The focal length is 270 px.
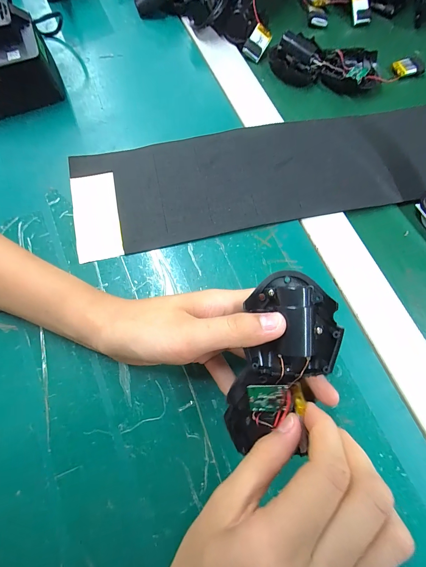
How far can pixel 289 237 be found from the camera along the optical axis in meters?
0.24

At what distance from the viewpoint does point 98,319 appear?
0.16 m

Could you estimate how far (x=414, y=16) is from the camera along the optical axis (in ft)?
1.08

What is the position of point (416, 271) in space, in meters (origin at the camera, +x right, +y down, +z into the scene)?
(0.180, -0.010, 0.243)

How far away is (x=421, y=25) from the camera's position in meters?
0.33

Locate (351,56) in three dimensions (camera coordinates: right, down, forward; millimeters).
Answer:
(153, -249, 301)

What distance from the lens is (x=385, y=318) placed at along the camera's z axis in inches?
8.63

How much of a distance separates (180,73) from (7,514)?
42.8 centimetres

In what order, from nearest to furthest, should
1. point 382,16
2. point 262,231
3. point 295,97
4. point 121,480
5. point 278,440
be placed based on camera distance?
point 278,440 < point 121,480 < point 262,231 < point 295,97 < point 382,16

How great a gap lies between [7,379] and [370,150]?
1.235ft

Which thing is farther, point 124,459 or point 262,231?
point 262,231

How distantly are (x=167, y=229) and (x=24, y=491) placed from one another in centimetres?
21.9

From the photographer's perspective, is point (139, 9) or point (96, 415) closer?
point (96, 415)

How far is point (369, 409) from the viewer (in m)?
0.20

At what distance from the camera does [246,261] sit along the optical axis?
0.24 meters

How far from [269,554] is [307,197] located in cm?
24.0

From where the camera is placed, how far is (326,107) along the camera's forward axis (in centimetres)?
29.9

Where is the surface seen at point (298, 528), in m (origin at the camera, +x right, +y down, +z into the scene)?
(0.033, 0.095, 0.106)

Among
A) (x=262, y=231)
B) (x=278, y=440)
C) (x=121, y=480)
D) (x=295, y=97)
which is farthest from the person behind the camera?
(x=295, y=97)

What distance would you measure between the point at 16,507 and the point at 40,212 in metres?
0.23

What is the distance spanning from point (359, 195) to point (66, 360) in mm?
288

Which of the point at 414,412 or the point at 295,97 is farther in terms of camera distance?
the point at 295,97

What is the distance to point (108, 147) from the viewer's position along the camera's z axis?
0.886 ft
